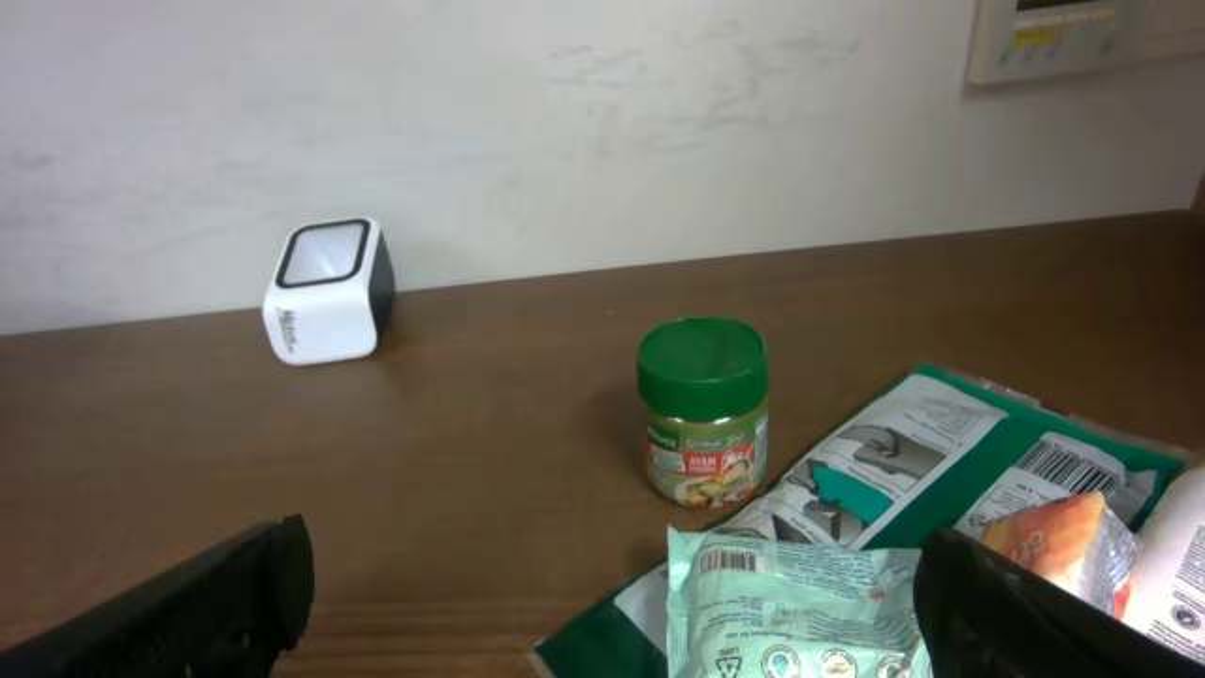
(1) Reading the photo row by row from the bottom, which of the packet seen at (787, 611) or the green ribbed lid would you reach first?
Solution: the packet
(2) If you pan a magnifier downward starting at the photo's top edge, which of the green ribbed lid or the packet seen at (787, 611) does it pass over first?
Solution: the green ribbed lid
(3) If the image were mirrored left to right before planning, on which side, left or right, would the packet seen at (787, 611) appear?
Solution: left
